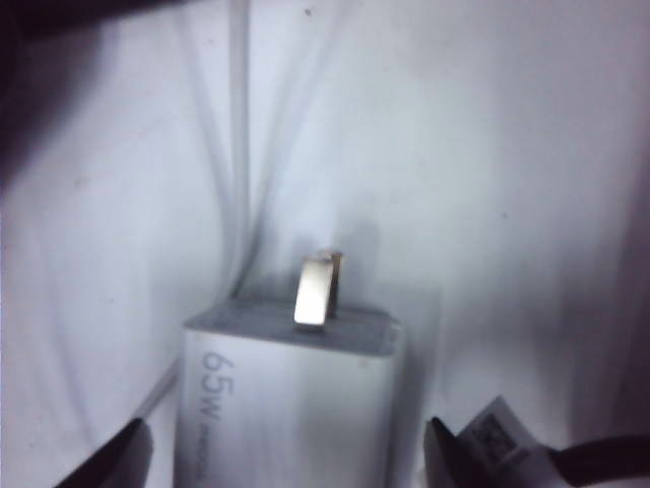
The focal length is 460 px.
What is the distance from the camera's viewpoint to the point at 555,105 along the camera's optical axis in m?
0.103

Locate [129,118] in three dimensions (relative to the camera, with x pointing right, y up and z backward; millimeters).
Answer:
(-54, 33, -124)

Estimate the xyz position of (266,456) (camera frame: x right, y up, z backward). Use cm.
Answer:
(-1.3, -4.3, -9.3)

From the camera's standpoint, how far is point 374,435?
90 millimetres

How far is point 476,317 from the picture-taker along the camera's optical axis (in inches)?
4.32

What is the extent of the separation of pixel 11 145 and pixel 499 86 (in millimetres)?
132

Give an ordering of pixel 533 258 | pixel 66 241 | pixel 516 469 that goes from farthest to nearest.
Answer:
pixel 66 241
pixel 533 258
pixel 516 469

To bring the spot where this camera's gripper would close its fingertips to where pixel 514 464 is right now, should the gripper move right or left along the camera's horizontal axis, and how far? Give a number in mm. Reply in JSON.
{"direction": "right", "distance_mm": 43}

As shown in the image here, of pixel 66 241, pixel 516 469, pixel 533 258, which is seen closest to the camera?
pixel 516 469

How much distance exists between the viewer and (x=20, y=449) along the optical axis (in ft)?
0.469

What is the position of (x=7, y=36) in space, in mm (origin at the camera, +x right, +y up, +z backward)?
(-79, 51, -113)

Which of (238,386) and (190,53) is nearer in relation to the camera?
(238,386)

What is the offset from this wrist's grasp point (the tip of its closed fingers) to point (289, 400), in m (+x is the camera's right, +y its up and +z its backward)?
(0.001, 0.006, 0.005)

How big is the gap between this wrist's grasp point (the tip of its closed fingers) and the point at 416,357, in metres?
0.036

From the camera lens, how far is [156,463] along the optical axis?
0.133 metres

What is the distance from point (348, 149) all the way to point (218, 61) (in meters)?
0.040

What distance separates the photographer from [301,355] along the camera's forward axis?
90 millimetres

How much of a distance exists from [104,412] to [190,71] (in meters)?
0.099

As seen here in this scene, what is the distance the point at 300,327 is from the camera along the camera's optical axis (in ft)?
0.333

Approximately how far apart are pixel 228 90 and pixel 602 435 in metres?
0.123

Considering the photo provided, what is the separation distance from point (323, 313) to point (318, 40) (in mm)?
65

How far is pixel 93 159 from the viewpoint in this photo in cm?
12.7

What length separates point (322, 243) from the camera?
0.117 meters

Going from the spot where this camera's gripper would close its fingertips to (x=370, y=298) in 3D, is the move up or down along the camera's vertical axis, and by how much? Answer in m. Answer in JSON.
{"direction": "up", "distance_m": 0.023}

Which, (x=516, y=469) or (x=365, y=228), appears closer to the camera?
(x=516, y=469)

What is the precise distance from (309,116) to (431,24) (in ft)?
0.114
